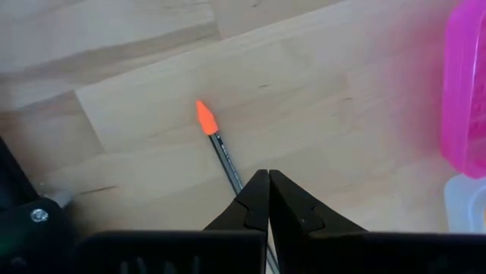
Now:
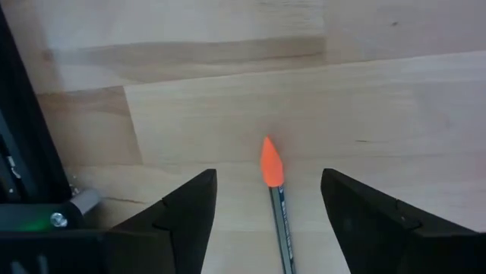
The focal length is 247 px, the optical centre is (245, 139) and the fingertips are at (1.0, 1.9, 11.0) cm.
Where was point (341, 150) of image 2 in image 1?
[251, 95]
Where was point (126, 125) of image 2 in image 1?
[83, 122]
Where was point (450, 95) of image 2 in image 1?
[305, 42]
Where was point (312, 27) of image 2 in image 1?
[206, 17]
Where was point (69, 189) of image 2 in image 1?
[39, 197]
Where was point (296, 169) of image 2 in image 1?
[225, 118]
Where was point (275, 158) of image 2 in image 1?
[207, 113]
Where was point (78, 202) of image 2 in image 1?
[54, 199]
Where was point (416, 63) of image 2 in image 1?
[277, 26]
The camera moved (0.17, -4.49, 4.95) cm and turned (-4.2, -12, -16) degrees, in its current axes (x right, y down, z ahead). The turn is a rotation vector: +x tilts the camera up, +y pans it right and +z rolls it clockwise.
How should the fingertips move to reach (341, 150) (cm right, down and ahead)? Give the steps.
Same point in image 1: (251, 95)
Lens distortion: small
Without the rotation = (251, 95) rotated by (4.2, 12, 16) degrees = (319, 85)
Shift in y = 85 - 150 = -65 px
Pixels from centre = 85 - 139 = -54 px
Depth = (focal length * move down - pixels from centre * move ahead) / shift = (247 * (-4.49) - (-54) * 4.95) / (-65) = (-1109.03 - (-267.3)) / (-65) = -841.73 / (-65) = 12.9 cm
Right of the camera = (x - centre x) * depth / focal length = (341 - 245) * 12.9 / 247 = 5.0 cm
Down from the camera = (y - centre y) * depth / focal length = (150 - 139) * 12.9 / 247 = 0.6 cm
Offset = (right, down, depth) - fingertips = (5.0, 0.6, 12.9) - (1.0, 1.9, 11.0) = (4.0, -1.3, 1.9) cm
Between the fingers? no
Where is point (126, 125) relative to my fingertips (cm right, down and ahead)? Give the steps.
Same point in image 1: (83, 122)
Lens distortion: small
Without the rotation = (83, 122) rotated by (4.2, 12, 16) degrees = (159, 73)
Shift in y = 73 - 125 = -52 px
Pixels from centre = 73 - 139 = -66 px
Depth = (focal length * move down - pixels from centre * move ahead) / shift = (247 * (-4.49) - (-66) * 4.95) / (-52) = (-1109.03 - (-326.7)) / (-52) = -782.33 / (-52) = 15.0 cm
Right of the camera = (x - centre x) * depth / focal length = (126 - 245) * 15.0 / 247 = -7.2 cm
Down from the camera = (y - centre y) * depth / focal length = (125 - 139) * 15.0 / 247 = -0.9 cm
Offset = (right, down, depth) - fingertips = (-7.2, -0.9, 15.0) - (1.0, 1.9, 11.0) = (-8.2, -2.8, 4.0) cm
Between the fingers? no
